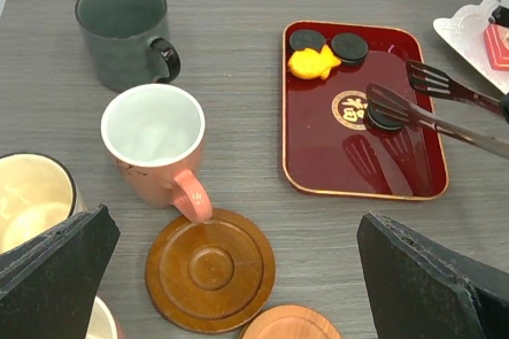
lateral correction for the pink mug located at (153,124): left
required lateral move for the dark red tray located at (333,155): right
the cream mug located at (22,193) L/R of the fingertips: left
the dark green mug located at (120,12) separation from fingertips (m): 0.408
